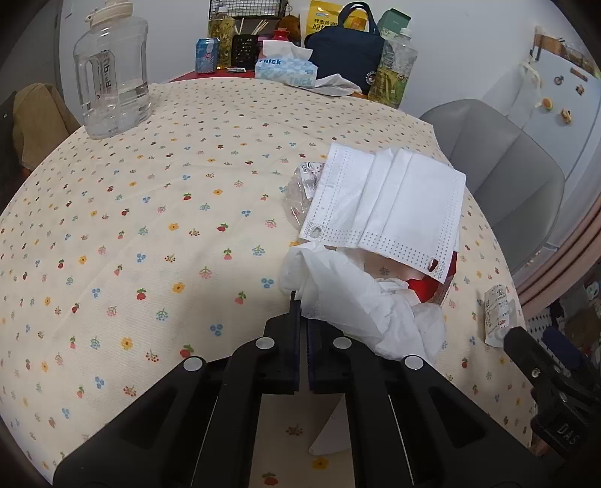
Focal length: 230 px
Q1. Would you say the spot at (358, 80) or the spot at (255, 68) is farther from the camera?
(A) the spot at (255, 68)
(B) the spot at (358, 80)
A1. (B)

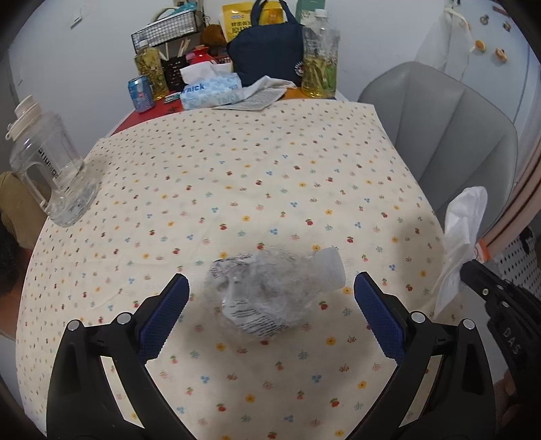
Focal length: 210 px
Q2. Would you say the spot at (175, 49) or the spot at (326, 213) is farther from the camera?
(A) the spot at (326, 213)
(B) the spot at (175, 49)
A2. (B)

